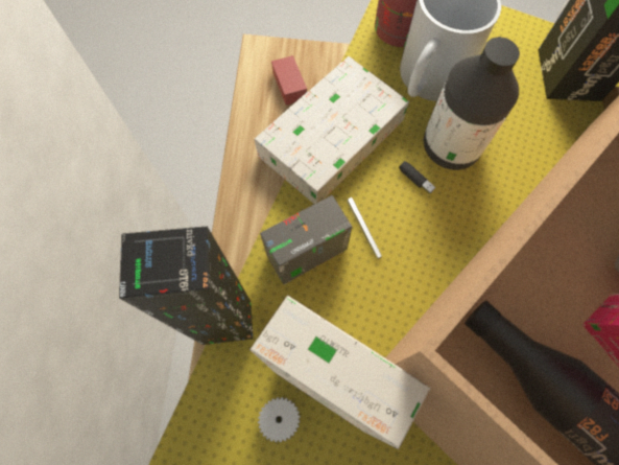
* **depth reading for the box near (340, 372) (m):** 0.255
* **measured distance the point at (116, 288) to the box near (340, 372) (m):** 0.649
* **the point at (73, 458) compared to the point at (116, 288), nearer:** point at (73, 458)
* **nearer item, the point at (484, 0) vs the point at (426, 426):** point at (426, 426)
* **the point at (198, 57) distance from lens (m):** 1.447
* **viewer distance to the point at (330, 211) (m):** 0.411
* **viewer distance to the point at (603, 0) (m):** 0.424
